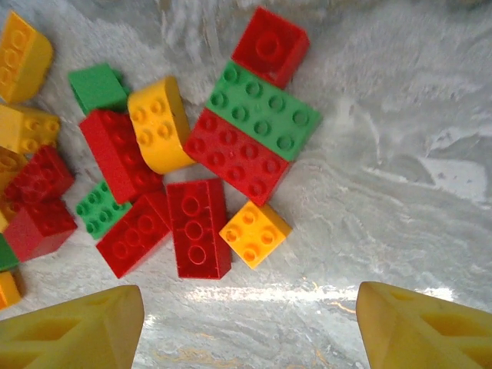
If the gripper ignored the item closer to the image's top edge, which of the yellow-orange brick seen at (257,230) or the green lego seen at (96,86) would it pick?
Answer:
The yellow-orange brick.
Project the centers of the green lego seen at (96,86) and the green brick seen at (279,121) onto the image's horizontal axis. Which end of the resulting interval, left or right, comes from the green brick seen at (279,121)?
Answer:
Right.
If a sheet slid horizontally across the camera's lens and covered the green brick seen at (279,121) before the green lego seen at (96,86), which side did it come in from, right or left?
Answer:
Right.
